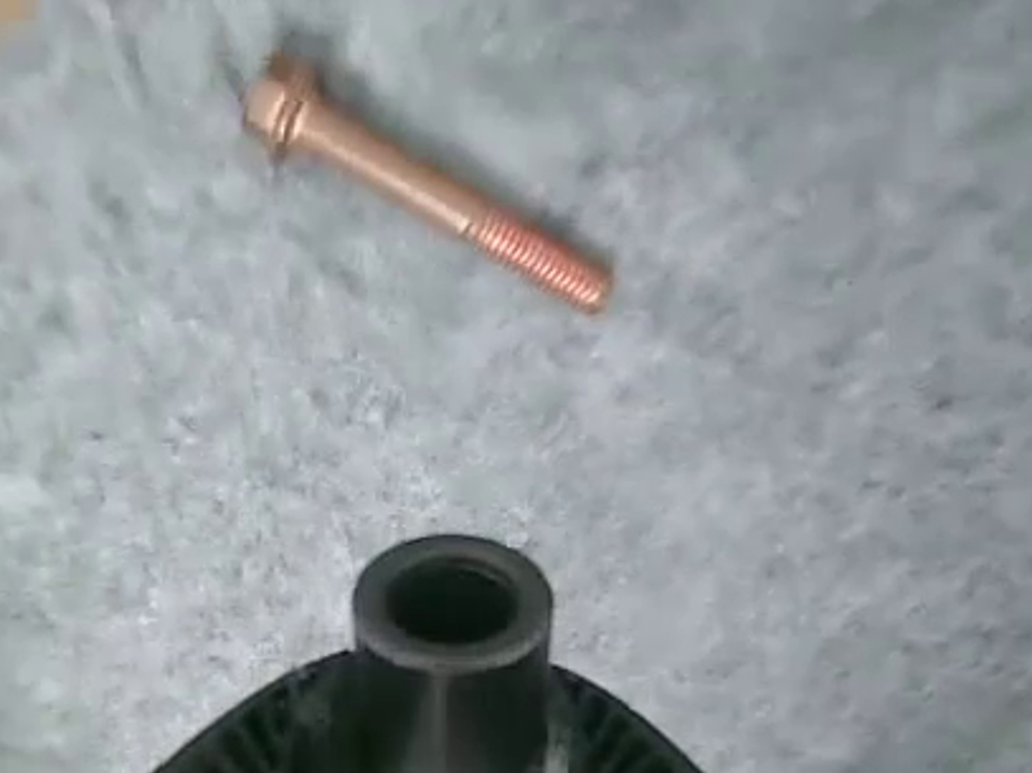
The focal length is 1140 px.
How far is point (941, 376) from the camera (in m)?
0.224
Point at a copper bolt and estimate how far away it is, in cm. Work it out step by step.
Pixel: (292, 115)
Opposite edges: (254, 84), (586, 313)
Size in pixels = √((586 − 254)² + (313 − 84)²) = 403 px
True size ≈ 7.4 cm
Distance = focal length × true size ÷ size in pixels = 1140 × 7.4 ÷ 403 = 20.9 cm
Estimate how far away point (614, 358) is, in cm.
23.0
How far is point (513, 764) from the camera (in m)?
0.116
